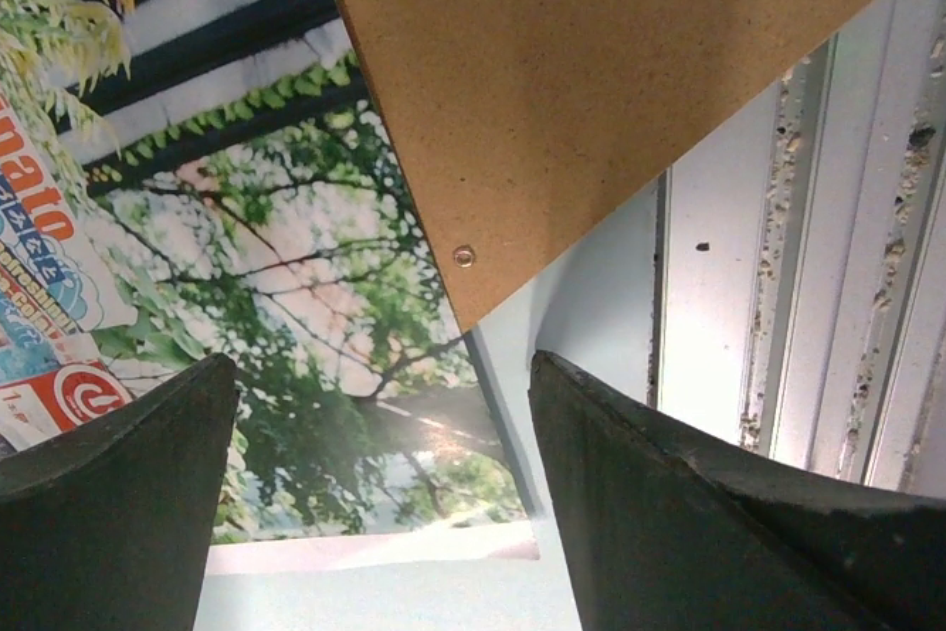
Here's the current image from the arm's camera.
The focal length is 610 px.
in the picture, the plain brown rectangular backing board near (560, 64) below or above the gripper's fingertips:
above
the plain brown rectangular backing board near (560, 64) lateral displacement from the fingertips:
right 3.4 cm
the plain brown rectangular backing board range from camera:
11.4 cm
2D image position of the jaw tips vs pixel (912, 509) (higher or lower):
higher
